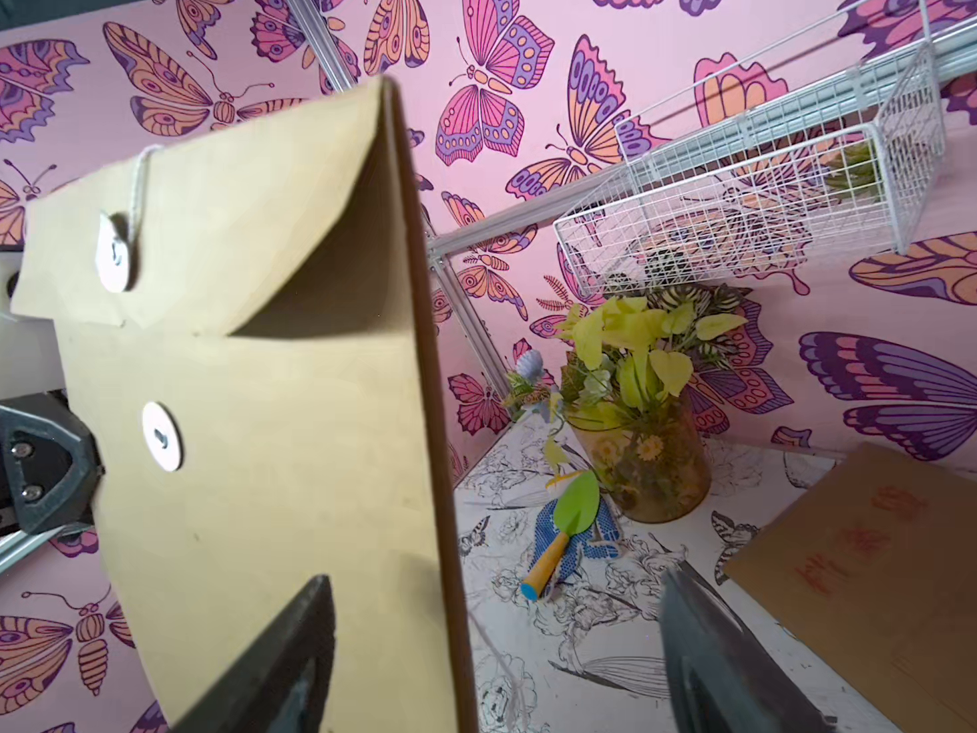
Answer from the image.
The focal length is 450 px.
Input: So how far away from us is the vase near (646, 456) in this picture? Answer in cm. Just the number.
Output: 56.0
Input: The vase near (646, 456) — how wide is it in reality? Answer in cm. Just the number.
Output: 13.9
